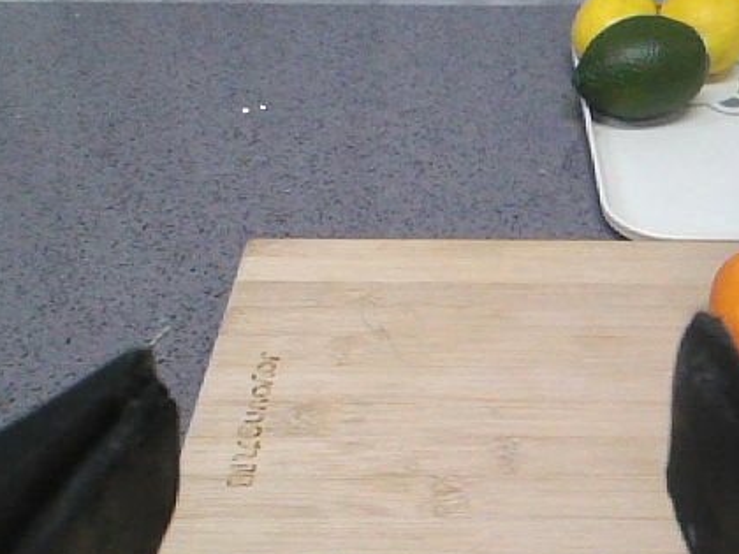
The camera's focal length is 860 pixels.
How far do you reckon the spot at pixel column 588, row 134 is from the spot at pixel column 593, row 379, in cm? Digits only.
21.5
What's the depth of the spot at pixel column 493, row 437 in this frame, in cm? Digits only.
35.1
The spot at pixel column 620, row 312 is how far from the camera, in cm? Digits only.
40.1
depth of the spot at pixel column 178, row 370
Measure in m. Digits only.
0.412
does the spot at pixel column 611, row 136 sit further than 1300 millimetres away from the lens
no
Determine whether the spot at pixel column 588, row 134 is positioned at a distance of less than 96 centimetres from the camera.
yes
